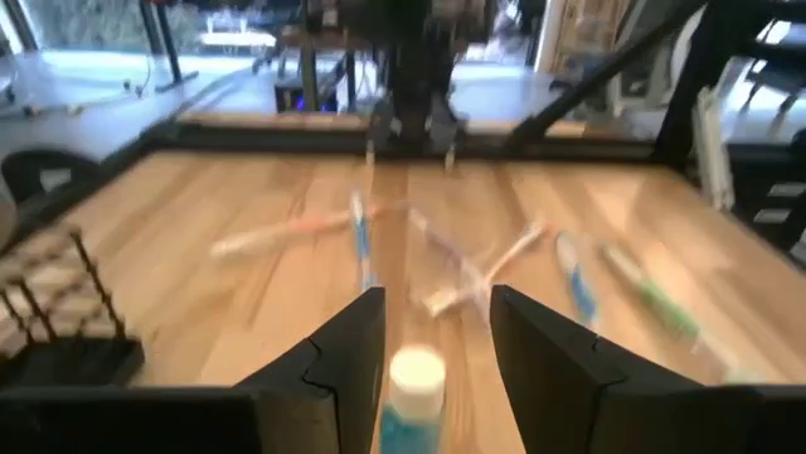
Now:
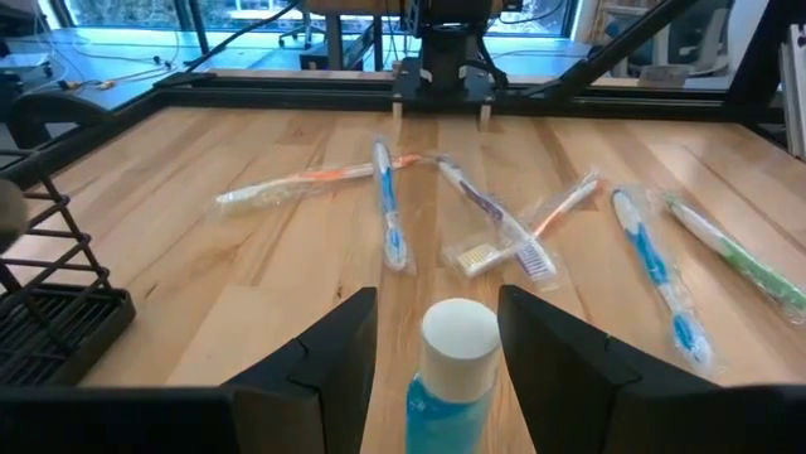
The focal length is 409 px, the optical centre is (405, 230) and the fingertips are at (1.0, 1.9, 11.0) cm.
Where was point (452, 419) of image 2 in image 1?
[413, 439]
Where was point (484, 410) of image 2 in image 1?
[436, 433]
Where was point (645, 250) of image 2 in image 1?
[579, 289]
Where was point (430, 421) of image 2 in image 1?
[397, 441]
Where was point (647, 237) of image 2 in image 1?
[582, 278]
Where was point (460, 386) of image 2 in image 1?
[419, 413]
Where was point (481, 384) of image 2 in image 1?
[434, 411]
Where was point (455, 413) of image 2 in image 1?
[415, 434]
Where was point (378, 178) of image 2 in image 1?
[354, 227]
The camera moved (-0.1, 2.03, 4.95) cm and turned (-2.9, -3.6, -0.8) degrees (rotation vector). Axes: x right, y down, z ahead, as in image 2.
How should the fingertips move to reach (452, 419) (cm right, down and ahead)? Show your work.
Same point in image 1: (413, 439)
Lens distortion: small
Without the rotation = (413, 439) rotated by (2.9, 3.6, 0.8) degrees = (436, 414)
Disparity in x = 436 − 452 = -16 px
Pixels from centre = 436 − 405 = 31 px
Depth = (focal length × move right − pixels from centre × move ahead) / disparity = (409 × (-0.1) − 31 × 4.95) / (-16) = (-40.9 − 153.45) / (-16) = -194.35 / (-16) = 12.1 cm
Right of the camera = (x − centre x) × depth / focal length = (452 − 405) × 12.1 / 409 = 1.4 cm
Down from the camera = (y − centre y) × depth / focal length = (419 − 230) × 12.1 / 409 = 5.6 cm
Offset = (right, down, depth) − fingertips = (1.4, 5.6, 12.1) − (1.0, 1.9, 11.0) = (0.4, 3.7, 1.1) cm
Between the fingers? no
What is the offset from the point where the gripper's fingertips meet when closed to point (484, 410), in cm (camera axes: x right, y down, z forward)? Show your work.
Same point in image 1: (436, 433)
Lens distortion: small
Without the rotation = (436, 433) rotated by (2.9, 3.6, 0.8) degrees = (458, 410)
Disparity in x = 458 − 484 = -26 px
Pixels from centre = 458 − 405 = 53 px
Depth = (focal length × move right − pixels from centre × move ahead) / disparity = (409 × (-0.1) − 53 × 4.95) / (-26) = (-40.9 − 262.35) / (-26) = -303.25 / (-26) = 11.7 cm
Right of the camera = (x − centre x) × depth / focal length = (484 − 405) × 11.7 / 409 = 2.3 cm
Down from the camera = (y − centre y) × depth / focal length = (410 − 230) × 11.7 / 409 = 5.1 cm
Offset = (right, down, depth) − fingertips = (2.3, 5.1, 11.7) − (1.0, 1.9, 11.0) = (1.3, 3.2, 0.7) cm
Between the fingers? no
